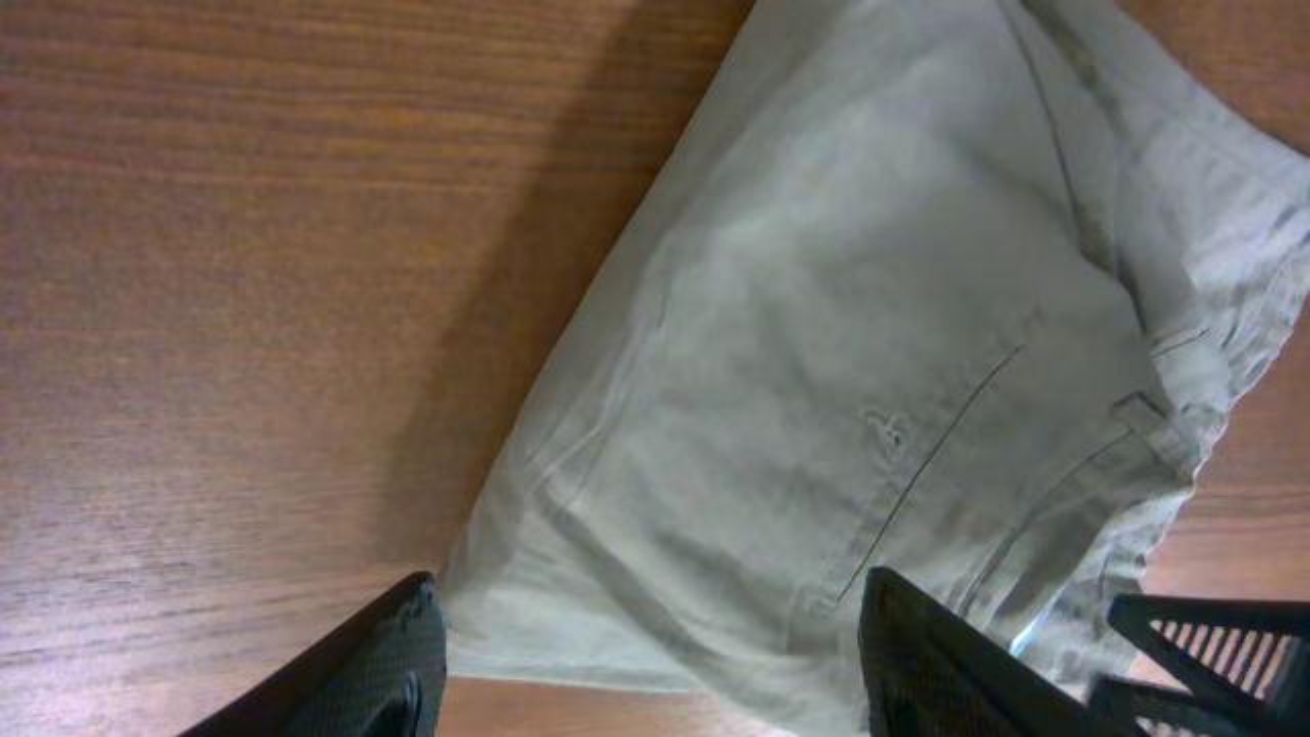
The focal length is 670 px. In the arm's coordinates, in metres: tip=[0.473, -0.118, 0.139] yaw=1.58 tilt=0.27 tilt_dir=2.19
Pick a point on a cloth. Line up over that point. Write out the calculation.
Cloth: at (930, 326)
Where the gripper would land: (564, 346)
Error right in the picture ≈ 0.144 m
Error up in the picture ≈ 0.000 m
Picture right, in the arm's axes = (cos(yaw), sin(yaw)) = (cos(1.58), sin(1.58)) = (-0.009, 1.000)
Picture up, in the arm's axes = (-sin(yaw), cos(yaw)) = (-1.000, -0.009)
Move = error right × picture right + error up × picture up = 0.144 × (-0.009, 1.000) + 0.000 × (-1.000, -0.009) = (-0.001, 0.144) m
Goal = tip + move = (0.473, -0.118) + (-0.001, 0.144) = (0.472, 0.026) m
Distance to move = √((-0.001)² + 0.144²) = 0.144 m
Lined up to begin with (within 0.02 m)? 0.144 ≥ 0.02, so no
